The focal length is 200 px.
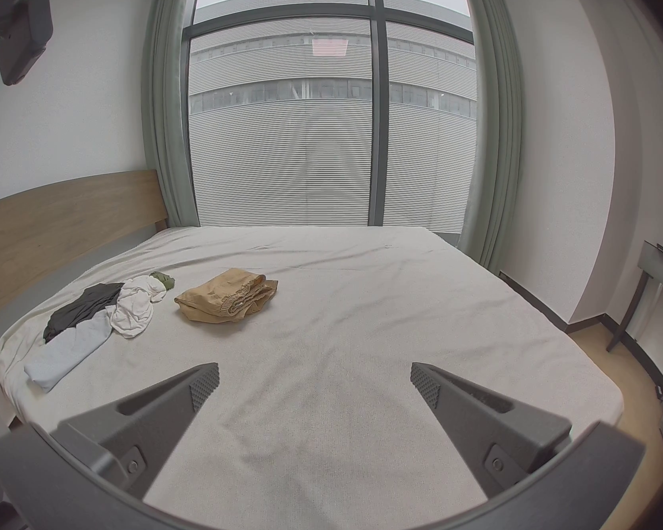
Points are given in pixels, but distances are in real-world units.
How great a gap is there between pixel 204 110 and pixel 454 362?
6.362 ft

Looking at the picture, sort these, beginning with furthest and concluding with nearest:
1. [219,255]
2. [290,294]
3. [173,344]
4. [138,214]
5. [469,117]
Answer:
[469,117]
[138,214]
[219,255]
[290,294]
[173,344]

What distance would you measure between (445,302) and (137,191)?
1780 millimetres

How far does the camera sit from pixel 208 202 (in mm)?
1380

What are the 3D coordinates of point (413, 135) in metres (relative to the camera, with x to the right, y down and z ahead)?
(0.563, -0.863, 1.196)

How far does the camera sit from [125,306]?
0.422m

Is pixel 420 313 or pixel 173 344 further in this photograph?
pixel 420 313

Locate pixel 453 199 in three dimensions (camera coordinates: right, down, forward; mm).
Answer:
(902, -474, 1364)

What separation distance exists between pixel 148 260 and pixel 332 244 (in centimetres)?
92.3

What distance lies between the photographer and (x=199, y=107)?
1100 mm

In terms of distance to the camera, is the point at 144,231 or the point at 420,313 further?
the point at 144,231

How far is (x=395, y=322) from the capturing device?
50.4 cm

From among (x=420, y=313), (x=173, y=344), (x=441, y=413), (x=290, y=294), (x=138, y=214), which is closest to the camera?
(x=441, y=413)

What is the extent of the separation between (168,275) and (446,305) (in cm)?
94.9

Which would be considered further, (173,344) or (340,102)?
(340,102)

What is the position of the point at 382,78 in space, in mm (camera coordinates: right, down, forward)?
(354, -1183, 1019)

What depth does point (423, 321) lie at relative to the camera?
1.671ft

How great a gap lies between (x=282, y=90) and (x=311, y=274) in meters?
1.318

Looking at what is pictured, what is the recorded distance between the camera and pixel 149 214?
109.7cm

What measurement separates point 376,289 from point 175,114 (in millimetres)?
1641

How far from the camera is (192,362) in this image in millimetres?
356

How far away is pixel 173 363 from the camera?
13.53 inches

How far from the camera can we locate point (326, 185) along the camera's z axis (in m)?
1.416
